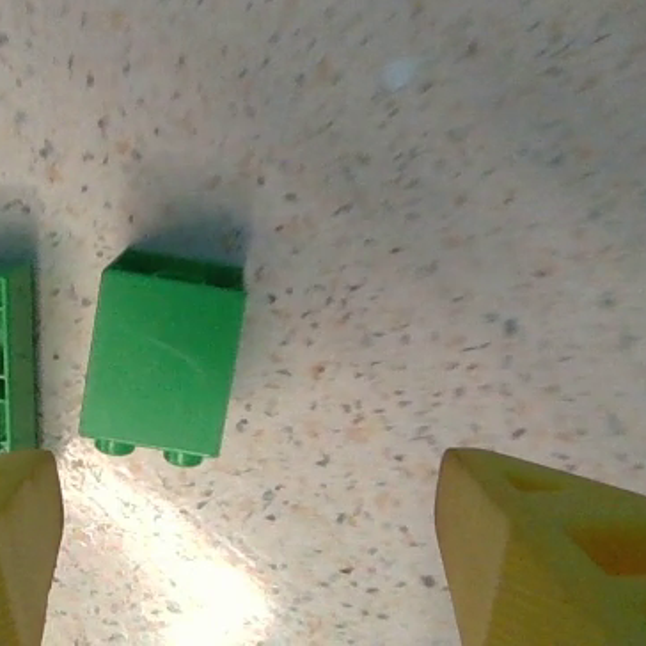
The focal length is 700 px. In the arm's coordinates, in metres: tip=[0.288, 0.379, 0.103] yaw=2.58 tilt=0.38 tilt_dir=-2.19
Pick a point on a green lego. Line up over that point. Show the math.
Green lego: pixel (171, 313)
Where the gripper would land: (242, 366)
Offset right in the image ≈ -0.016 m
Offset up in the image ≈ 0.012 m
Image right, in the arm's axes = (cos(yaw), sin(yaw)) = (cos(2.58), sin(2.58)) = (-0.846, 0.533)
Image up, in the arm's axes = (-sin(yaw), cos(yaw)) = (-0.533, -0.846)
Move = offset right × image right + offset up × image up = -0.016 × (-0.846, 0.533) + 0.012 × (-0.533, -0.846) = (0.007, -0.019) m
New position = tip + move = (0.288, 0.379) + (0.007, -0.019) = (0.295, 0.360) m
Length of the move = √(0.007² + (-0.019)²) = 0.02025 m
Lined up before the move (within 0.02 m)? 0.02025 ≥ 0.02, so no
